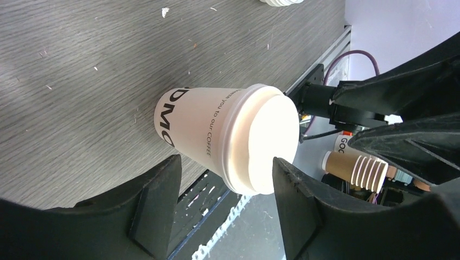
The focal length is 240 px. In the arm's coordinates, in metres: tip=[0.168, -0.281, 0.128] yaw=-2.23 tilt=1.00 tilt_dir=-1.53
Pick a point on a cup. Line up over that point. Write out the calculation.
Cup: at (230, 127)
Where the gripper would land: (220, 157)
Offset right in the picture ≈ 0.010 m
Offset up in the picture ≈ 0.019 m
Picture right, in the arm's axes = (cos(yaw), sin(yaw)) = (cos(-2.23), sin(-2.23)) = (-0.612, -0.790)
Picture up, in the arm's axes = (-sin(yaw), cos(yaw)) = (0.790, -0.612)
Move = offset right × picture right + offset up × picture up = 0.010 × (-0.612, -0.790) + 0.019 × (0.790, -0.612) = (0.009, -0.020) m
Target = tip + move = (0.168, -0.281) + (0.009, -0.020) = (0.177, -0.301) m
Distance to move = √(0.009² + (-0.020)²) = 0.022 m
Lined up already (within 0.02 m)? 0.022 ≥ 0.02, so no
